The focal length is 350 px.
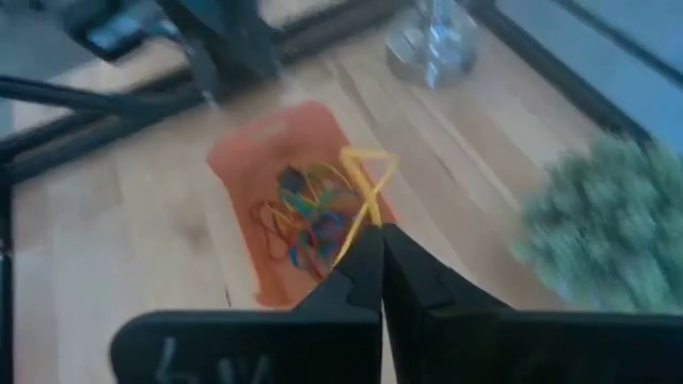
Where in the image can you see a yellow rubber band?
(366,188)

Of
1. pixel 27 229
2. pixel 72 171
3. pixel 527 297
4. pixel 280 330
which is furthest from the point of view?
pixel 72 171

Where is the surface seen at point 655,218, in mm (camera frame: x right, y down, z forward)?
(211, 17, 229)

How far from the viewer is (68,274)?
1.300ft

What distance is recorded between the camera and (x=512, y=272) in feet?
1.153

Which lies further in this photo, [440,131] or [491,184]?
[440,131]

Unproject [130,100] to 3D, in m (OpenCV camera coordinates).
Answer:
(-0.275, -0.120, 0.454)

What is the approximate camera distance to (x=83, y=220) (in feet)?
1.402

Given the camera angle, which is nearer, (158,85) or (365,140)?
(365,140)

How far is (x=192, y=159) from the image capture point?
0.455 m

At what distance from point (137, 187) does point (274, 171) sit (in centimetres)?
18.3

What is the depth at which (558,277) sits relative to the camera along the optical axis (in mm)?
267

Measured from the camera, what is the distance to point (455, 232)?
1.236 feet

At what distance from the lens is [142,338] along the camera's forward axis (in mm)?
34

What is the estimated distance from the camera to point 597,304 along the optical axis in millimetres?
255

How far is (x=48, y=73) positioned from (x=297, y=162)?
46.2cm

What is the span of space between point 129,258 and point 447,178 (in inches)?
15.02

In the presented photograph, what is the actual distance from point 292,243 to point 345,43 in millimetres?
326
